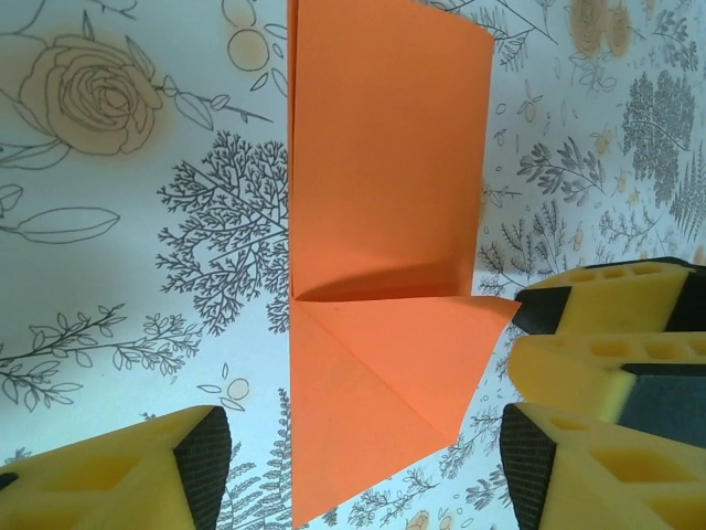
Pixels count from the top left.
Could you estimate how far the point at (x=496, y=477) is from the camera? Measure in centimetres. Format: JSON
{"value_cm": 25.8}
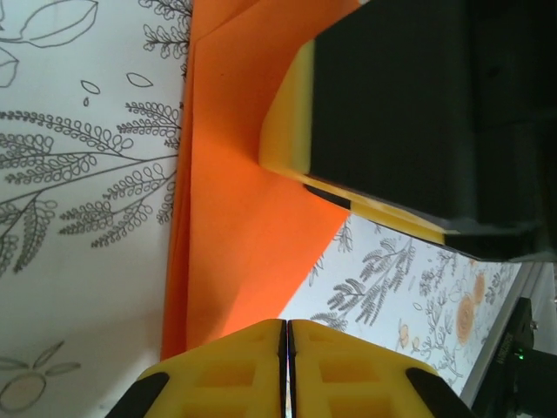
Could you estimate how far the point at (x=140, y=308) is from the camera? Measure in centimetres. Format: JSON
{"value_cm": 9.5}
